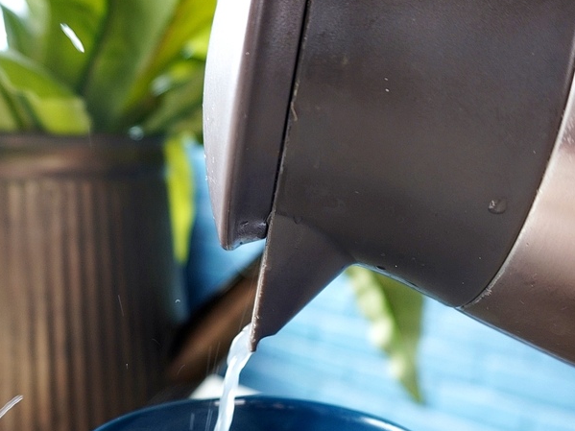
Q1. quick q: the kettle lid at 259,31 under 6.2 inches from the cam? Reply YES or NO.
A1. NO

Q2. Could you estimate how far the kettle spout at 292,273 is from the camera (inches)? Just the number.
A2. 10.6

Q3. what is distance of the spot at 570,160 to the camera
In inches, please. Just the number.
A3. 10.2

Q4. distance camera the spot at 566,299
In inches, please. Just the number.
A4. 10.8

